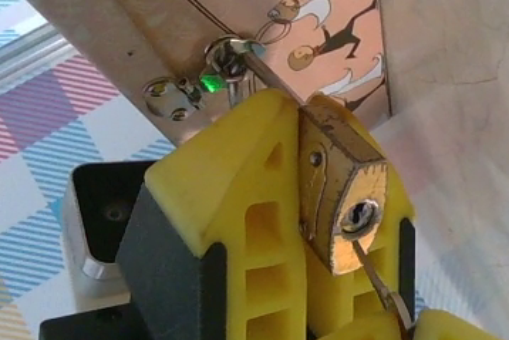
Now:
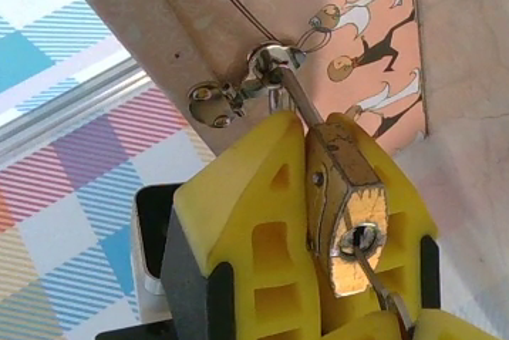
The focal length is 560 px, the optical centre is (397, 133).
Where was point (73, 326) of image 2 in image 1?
[23, 292]
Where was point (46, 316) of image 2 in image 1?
out of view
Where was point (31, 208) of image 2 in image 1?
out of view
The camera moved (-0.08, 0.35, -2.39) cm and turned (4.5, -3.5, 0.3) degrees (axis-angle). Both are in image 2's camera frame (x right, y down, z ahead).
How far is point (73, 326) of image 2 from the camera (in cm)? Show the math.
In image 1: (23, 292)
Lens distortion: too large to triangulate
Depth: about 73.1 cm
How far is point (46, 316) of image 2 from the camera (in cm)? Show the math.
In image 1: out of view, so can't triangulate
Depth: about 73.5 cm
